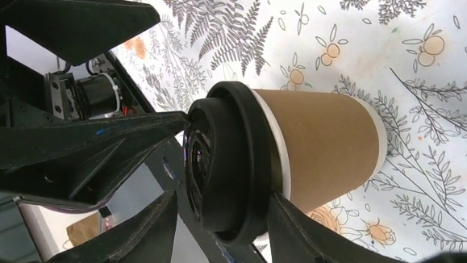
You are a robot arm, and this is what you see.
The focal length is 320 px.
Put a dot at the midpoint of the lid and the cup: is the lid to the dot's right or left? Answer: Left.
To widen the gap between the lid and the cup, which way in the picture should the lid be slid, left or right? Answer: Left.
